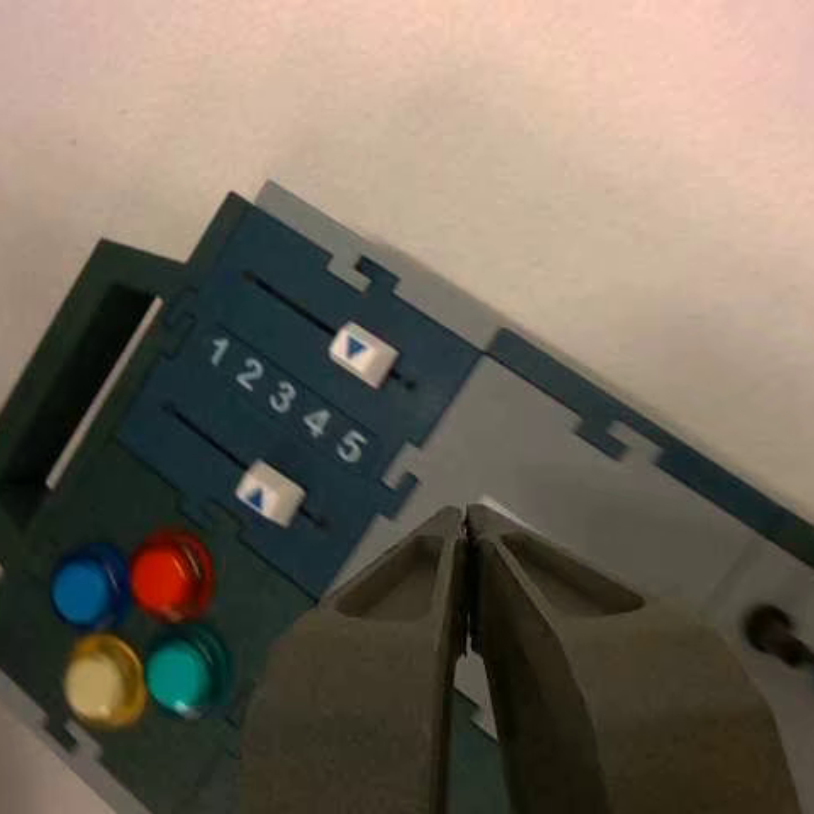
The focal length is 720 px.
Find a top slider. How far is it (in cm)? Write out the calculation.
Pixel: (362, 351)
Opposite edges: (336, 336), (388, 371)
Apparent size = √((388 − 336)² + (371 − 336)²) = 63 px
Actual size ≈ 2.0 cm
Distance from the camera = focal length × actual size ÷ apparent size = 720 × 2.0 ÷ 63 = 22.9 cm
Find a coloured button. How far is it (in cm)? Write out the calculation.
Pixel: (172, 572)
Opposite edges: (171, 529), (171, 621)
Apparent size = 621 − 529 = 92 px
Actual size ≈ 3.1 cm
Distance from the camera = focal length × actual size ÷ apparent size = 720 × 3.1 ÷ 92 = 24.3 cm
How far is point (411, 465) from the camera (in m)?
0.24
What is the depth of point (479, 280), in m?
0.32
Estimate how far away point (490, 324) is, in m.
0.23
